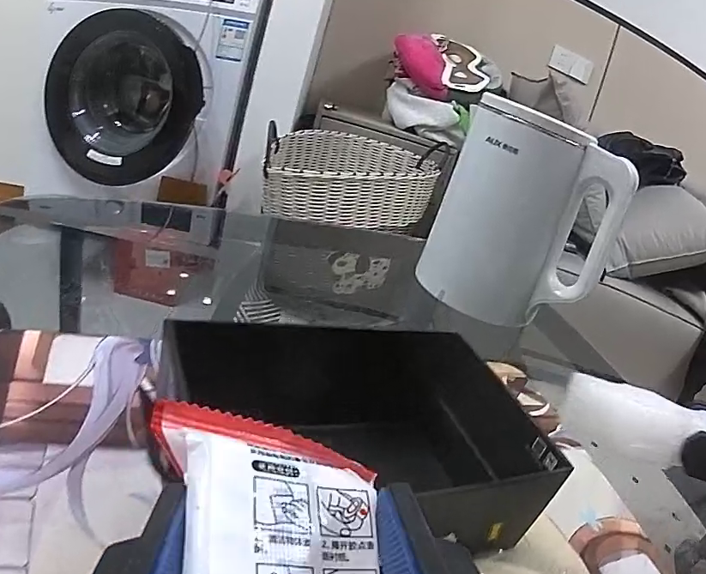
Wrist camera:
**Given pixel (342, 18) and pixel (45, 62), return the one closer to the camera.**
pixel (45, 62)

**In this image, which is closer: pixel (292, 542) or pixel (652, 177)?**
pixel (292, 542)

**what depth is pixel (587, 26) at
Use cm.**
170 cm

**What's the as-the-crow-flies distance from pixel (292, 542) to pixel (587, 26), in cm?**
213 cm

